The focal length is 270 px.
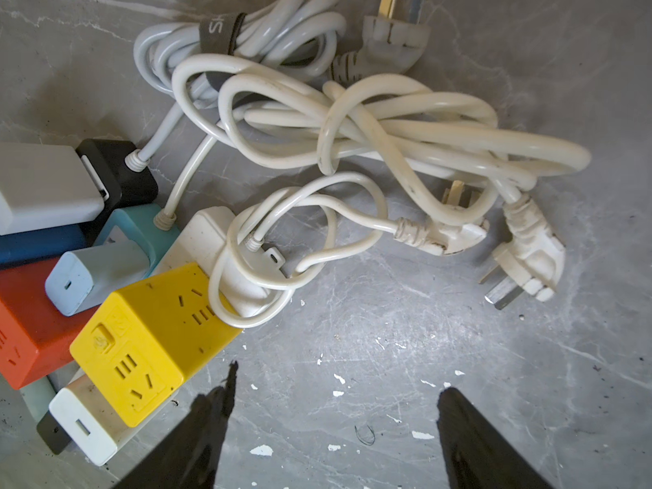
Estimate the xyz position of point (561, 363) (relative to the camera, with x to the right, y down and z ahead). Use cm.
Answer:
(14.9, 7.0, 17.3)

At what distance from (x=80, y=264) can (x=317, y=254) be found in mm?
147

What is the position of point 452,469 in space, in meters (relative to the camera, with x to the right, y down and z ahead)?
(0.039, 0.065, 0.084)

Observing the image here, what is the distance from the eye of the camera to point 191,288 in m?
0.179

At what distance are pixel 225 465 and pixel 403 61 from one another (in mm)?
367

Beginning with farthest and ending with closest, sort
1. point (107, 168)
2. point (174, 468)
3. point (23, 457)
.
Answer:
1. point (23, 457)
2. point (107, 168)
3. point (174, 468)

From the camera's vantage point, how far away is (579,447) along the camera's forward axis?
0.595 feet

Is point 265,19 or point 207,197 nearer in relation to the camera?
point 265,19

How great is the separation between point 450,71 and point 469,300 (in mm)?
130

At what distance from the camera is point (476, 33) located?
148 millimetres

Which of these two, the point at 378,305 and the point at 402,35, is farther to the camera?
the point at 378,305

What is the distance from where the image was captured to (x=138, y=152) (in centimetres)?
21.3

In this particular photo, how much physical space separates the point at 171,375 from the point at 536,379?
22.3cm

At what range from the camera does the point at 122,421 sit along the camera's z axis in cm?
19.0

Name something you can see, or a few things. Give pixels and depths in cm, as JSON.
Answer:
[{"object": "yellow cube", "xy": [150, 339], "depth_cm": 14.4}]

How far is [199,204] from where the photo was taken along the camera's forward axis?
0.222 m

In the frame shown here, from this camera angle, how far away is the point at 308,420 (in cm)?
24.1

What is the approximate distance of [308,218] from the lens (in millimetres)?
199
